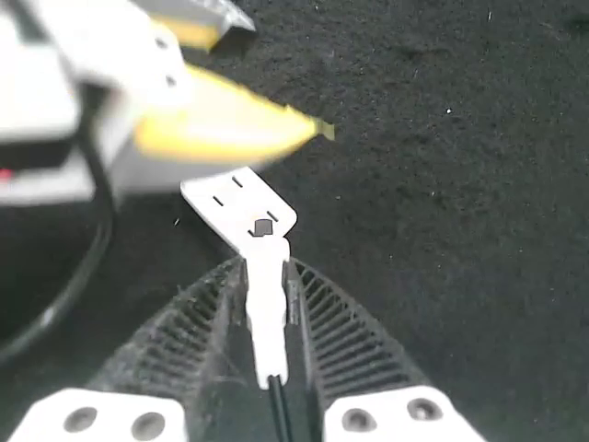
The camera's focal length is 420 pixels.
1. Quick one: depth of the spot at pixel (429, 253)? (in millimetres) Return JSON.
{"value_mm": 214}
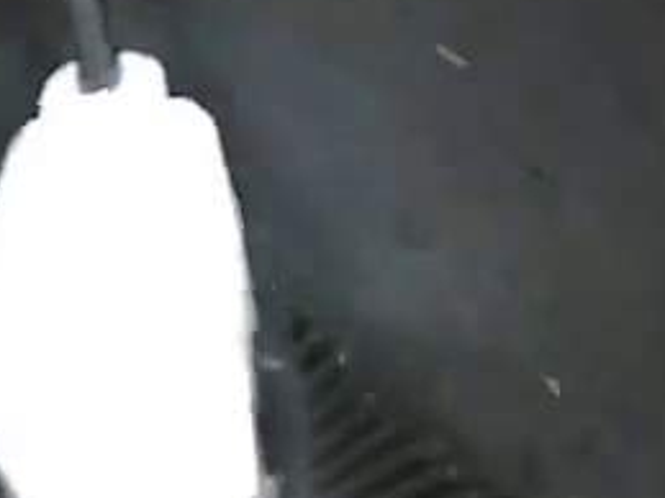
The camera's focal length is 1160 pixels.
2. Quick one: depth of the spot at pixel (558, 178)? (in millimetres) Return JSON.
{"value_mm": 111}
